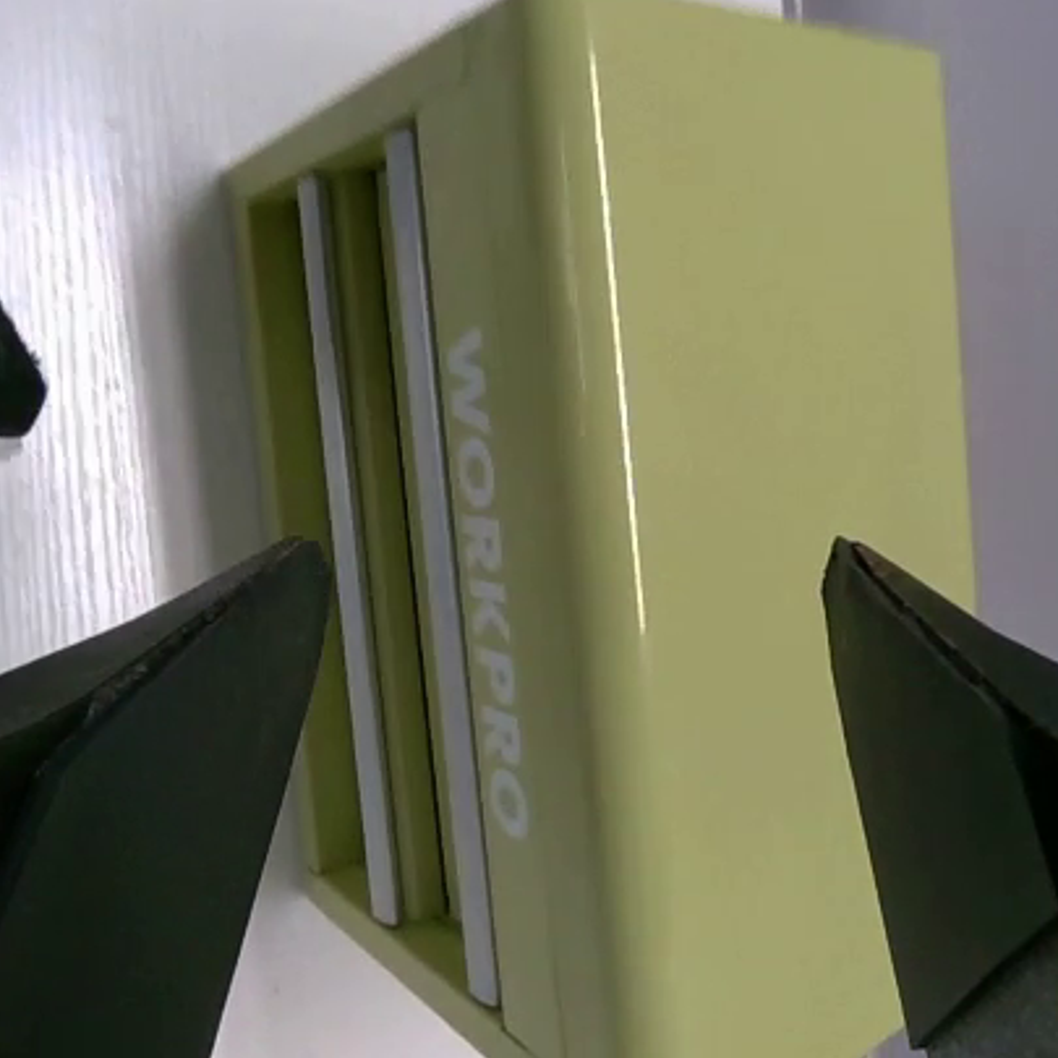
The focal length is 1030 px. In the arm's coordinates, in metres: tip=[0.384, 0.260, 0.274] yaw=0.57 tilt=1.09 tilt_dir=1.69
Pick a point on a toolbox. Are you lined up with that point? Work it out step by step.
Toolbox: pixel (748, 466)
Spot straight below the gripper: (118, 520)
Gap right in the image ≈ 0.090 m
Gap up in the image ≈ 0.017 m
Image right, in the arm's axes = (cos(yaw), sin(yaw)) = (cos(0.57), sin(0.57)) = (0.842, 0.540)
Image up, in the arm's axes = (-sin(yaw), cos(yaw)) = (-0.540, 0.842)
Move = gap right × image right + gap up × image up = 0.090 × (0.842, 0.540) + 0.017 × (-0.540, 0.842) = (0.067, 0.063) m
Goal = tip + move = (0.384, 0.260) + (0.067, 0.063) = (0.451, 0.323) m
Distance to move = √(0.067² + 0.063²) = 0.092 m
Lined up (within 0.02 m)? 0.092 ≥ 0.02, so no
